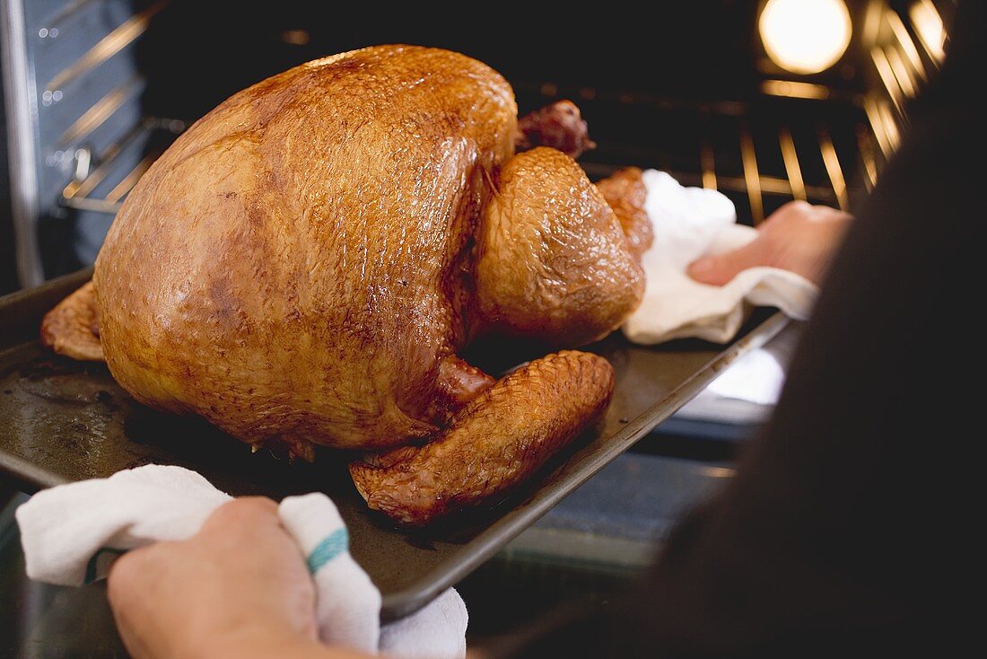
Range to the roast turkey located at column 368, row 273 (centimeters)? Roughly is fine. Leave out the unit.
82

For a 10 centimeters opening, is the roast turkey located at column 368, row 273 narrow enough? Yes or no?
No

